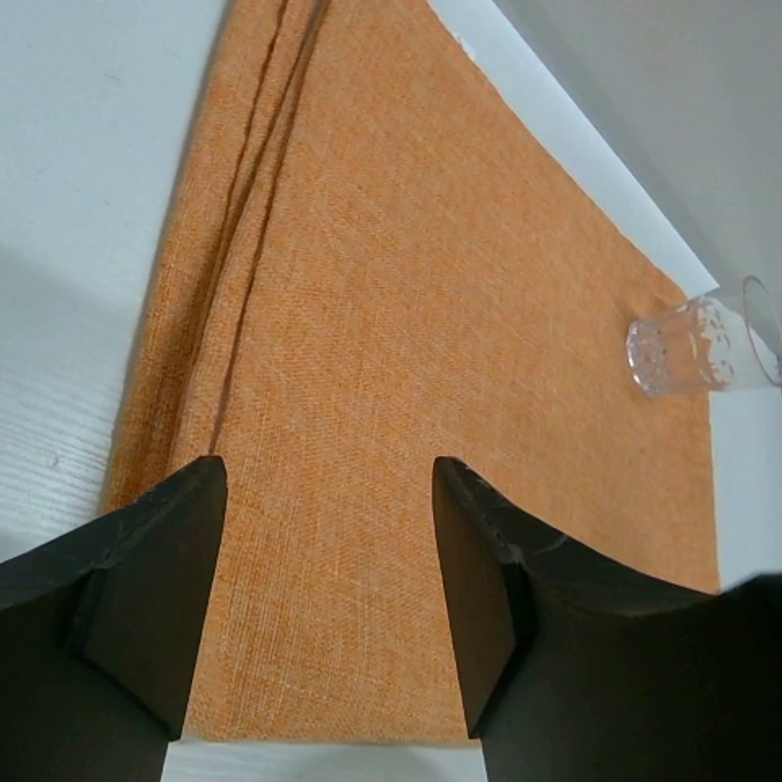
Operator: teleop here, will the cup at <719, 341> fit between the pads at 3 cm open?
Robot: No.
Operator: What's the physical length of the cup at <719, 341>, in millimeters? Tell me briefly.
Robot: At full length, the cup at <719, 341> measures close to 110 mm.
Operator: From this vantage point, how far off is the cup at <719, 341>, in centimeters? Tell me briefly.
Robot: In this image, the depth of the cup at <719, 341> is roughly 45.4 cm.
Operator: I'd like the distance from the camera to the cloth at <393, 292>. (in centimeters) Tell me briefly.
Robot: The camera sees the cloth at <393, 292> at a depth of 32.1 cm.
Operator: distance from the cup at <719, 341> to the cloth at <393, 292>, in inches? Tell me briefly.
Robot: distance from the cup at <719, 341> to the cloth at <393, 292> is roughly 10.8 in
